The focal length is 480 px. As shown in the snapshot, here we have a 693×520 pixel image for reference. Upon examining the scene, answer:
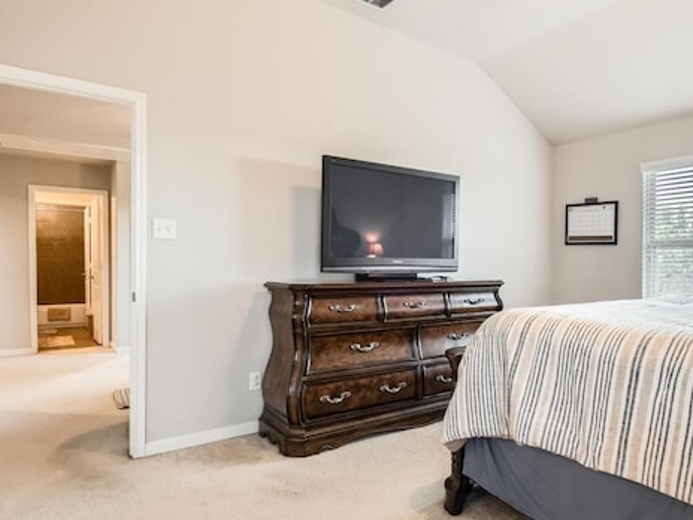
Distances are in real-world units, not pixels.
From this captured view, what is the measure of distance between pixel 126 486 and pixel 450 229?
2.62 m

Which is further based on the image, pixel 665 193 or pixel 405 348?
pixel 665 193

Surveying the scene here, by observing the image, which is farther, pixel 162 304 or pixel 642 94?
pixel 642 94

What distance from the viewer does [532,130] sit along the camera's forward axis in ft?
15.5

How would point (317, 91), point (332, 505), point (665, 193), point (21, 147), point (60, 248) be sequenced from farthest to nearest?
point (60, 248)
point (21, 147)
point (665, 193)
point (317, 91)
point (332, 505)

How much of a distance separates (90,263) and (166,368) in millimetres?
5354

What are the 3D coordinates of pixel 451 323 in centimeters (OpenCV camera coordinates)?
(73, 44, 327)

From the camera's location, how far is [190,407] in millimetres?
2859

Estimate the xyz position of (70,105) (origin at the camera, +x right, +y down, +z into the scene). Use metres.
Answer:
(-2.22, -1.25, 3.95)

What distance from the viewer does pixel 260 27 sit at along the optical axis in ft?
10.1

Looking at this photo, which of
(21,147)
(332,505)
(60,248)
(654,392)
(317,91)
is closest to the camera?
(654,392)

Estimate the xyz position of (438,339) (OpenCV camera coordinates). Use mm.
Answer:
(629, 541, 3222)

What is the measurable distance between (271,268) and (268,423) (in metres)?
0.97

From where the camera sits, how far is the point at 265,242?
10.2 ft

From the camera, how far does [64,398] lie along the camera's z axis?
383 cm

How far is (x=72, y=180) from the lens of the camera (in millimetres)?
6122

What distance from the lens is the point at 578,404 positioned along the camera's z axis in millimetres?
1600

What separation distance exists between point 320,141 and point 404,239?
2.96ft

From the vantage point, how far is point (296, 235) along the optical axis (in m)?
3.23

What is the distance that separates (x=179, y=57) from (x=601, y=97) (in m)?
3.40

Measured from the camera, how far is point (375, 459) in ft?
8.54

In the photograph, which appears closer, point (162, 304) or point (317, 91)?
point (162, 304)

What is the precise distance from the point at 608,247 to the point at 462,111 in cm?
188
